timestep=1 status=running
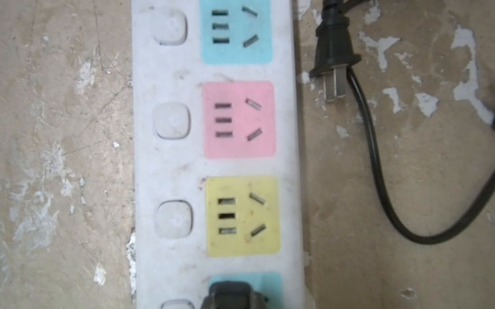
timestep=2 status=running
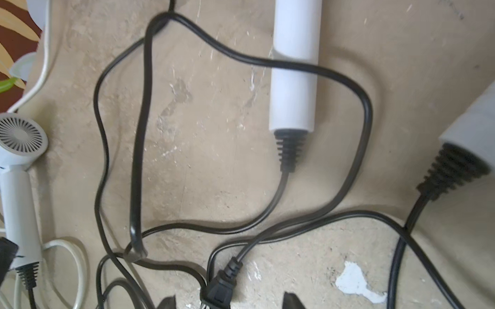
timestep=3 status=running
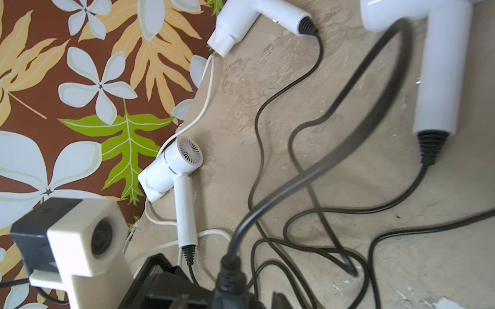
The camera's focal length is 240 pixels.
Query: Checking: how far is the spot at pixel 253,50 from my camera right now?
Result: 50.1 cm
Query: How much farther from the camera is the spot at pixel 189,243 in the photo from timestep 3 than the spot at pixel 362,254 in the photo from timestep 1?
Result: 23.5 cm
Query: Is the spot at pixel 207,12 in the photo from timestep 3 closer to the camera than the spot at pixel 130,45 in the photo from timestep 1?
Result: no
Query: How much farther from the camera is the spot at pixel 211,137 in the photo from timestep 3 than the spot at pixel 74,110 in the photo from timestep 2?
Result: 16.5 cm
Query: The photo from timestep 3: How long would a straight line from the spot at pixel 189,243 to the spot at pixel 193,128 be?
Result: 25.0 cm
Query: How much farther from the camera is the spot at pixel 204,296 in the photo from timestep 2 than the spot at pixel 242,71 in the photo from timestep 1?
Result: 6.8 cm
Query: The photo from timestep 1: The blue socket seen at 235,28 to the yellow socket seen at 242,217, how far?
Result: 8.7 cm
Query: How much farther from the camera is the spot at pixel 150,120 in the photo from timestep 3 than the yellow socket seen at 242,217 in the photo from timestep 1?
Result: 47.2 cm
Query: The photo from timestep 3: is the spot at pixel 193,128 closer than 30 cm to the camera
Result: no
